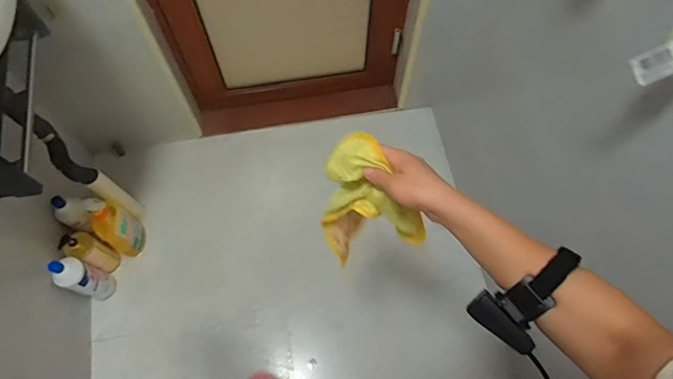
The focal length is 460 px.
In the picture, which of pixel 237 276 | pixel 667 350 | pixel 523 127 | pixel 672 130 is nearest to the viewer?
pixel 667 350

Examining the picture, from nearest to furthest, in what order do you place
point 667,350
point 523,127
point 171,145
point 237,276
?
point 667,350 < point 523,127 < point 237,276 < point 171,145

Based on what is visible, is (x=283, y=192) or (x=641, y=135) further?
(x=283, y=192)

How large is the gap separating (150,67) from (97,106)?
28.6cm

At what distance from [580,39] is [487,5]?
9.07 inches

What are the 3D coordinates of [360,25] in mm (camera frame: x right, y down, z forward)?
(71, -492, 1398)

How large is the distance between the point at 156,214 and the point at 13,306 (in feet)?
1.442

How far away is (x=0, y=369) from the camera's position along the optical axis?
3.404 ft

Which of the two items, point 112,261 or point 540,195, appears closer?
point 540,195

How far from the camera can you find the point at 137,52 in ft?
3.848

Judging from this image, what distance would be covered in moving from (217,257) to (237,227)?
106 mm

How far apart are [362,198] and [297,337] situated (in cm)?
86.1

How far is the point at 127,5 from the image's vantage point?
3.364 ft

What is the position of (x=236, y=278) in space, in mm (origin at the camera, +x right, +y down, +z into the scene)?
(-292, 259, 1352)

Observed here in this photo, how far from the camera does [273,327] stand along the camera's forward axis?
4.374 feet

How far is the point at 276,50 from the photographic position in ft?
4.782

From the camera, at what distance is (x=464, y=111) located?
54.24 inches

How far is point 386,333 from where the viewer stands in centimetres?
136.3

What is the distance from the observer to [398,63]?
150.5cm

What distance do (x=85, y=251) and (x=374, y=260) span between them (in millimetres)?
802

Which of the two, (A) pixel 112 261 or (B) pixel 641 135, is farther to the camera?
(A) pixel 112 261

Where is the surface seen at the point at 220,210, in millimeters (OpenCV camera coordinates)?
(-354, 64, 1412)

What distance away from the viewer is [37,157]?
1123mm
